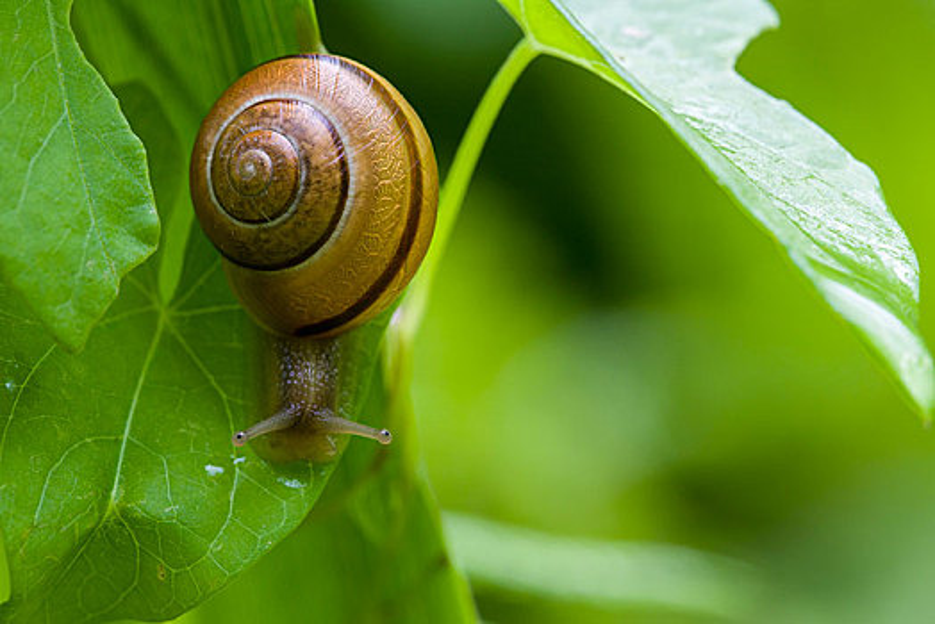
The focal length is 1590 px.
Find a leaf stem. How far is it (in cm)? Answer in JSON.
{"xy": [455, 198], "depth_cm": 12.2}
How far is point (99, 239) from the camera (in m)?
0.089
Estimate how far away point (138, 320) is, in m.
0.104
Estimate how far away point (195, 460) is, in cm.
10.2
